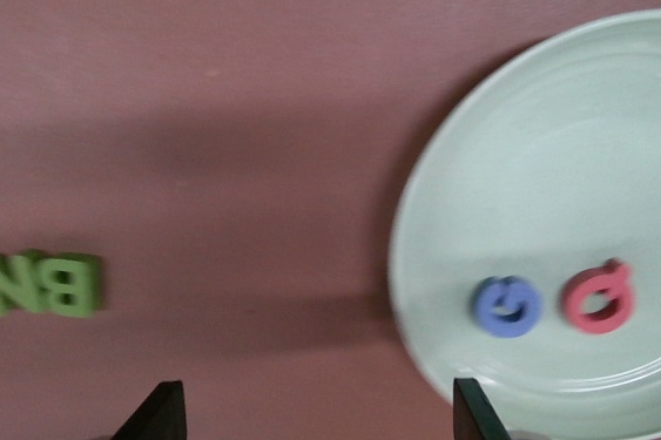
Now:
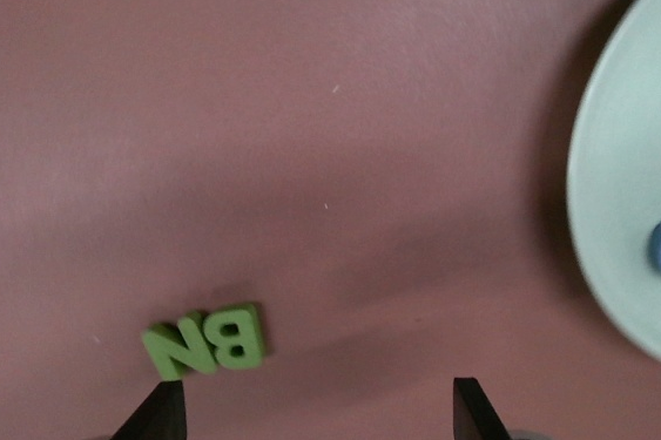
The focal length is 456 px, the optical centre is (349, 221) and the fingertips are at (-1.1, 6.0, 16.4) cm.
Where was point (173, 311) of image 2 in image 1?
[13, 245]
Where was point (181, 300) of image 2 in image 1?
[22, 238]
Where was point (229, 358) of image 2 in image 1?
[59, 304]
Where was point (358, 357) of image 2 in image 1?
[190, 330]
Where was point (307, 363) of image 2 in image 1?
[138, 325]
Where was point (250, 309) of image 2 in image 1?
[90, 262]
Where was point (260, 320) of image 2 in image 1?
[98, 275]
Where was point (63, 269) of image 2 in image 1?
out of view
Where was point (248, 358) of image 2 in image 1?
[79, 308]
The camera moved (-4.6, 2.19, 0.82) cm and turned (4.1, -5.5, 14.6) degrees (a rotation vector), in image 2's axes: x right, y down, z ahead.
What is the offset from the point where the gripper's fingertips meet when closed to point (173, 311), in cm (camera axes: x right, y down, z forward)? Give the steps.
In image 1: (13, 245)
Lens distortion: small
Corrected for the turn = (13, 245) rotated by (-4.1, 5.5, -14.6) degrees = (92, 350)
Shift in x = 92 - 173 = -81 px
Pixels from centre = 92 - 349 = -257 px
Depth = (focal length * move right - pixels from centre * move ahead) / shift = (456 * (-4.6) - (-257) * 0.82) / (-81) = (-2097.6 - (-210.74)) / (-81) = -1886.86 / (-81) = 23.3 cm
Right of the camera = (x - centre x) * depth / focal length = (173 - 349) * 23.3 / 456 = -9.0 cm
Down from the camera = (y - centre y) * depth / focal length = (311 - 221) * 23.3 / 456 = 4.6 cm
From the fingertips = (right, down, depth) - fingertips = (-9.0, 4.6, 23.3) - (-1.1, 6.0, 16.4) = (-7.9, -1.4, 6.9) cm
Would closing now pinch that exact spot? no
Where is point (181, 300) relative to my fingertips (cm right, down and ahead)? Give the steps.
In image 1: (22, 238)
Lens distortion: small
Corrected for the turn = (22, 238) rotated by (-4.1, 5.5, -14.6) degrees = (98, 341)
Shift in x = 98 - 181 = -83 px
Pixels from centre = 98 - 349 = -251 px
Depth = (focal length * move right - pixels from centre * move ahead) / shift = (456 * (-4.6) - (-251) * 0.82) / (-83) = (-2097.6 - (-205.82)) / (-83) = -1891.78 / (-83) = 22.8 cm
Right of the camera = (x - centre x) * depth / focal length = (181 - 349) * 22.8 / 456 = -8.4 cm
Down from the camera = (y - centre y) * depth / focal length = (300 - 221) * 22.8 / 456 = 4.0 cm
From the fingertips = (right, down, depth) - fingertips = (-8.4, 4.0, 22.8) - (-1.1, 6.0, 16.4) = (-7.3, -2.0, 6.4) cm
Would closing now pinch that exact spot? no
